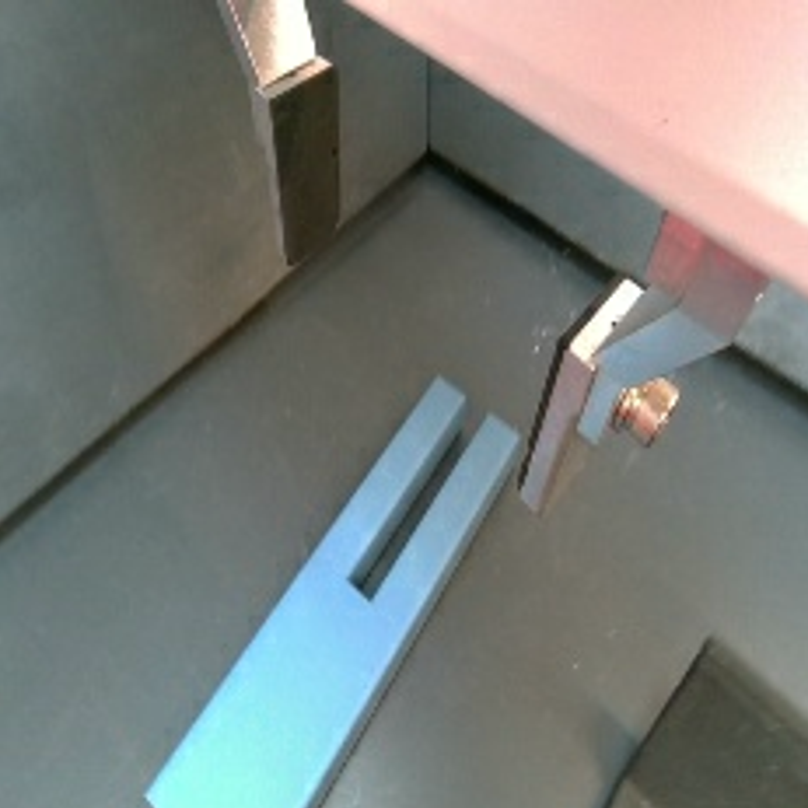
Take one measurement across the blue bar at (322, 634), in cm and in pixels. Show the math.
Real size ≈ 4.0 cm
Edges: (278, 609), (390, 673)
Size in pixels = √((390 − 278)² + (673 − 609)²) = 129 px
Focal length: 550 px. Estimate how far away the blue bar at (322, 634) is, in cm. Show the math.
Depth = focal length × real size / size in pixels = 550 × 4.0 / 129 = 17.1 cm
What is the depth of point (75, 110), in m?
0.216
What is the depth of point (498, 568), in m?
0.202
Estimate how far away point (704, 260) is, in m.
0.085
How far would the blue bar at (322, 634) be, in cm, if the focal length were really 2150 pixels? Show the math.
Depth = focal length × real size / size in pixels = 2150 × 4.0 / 129 = 66.7 cm
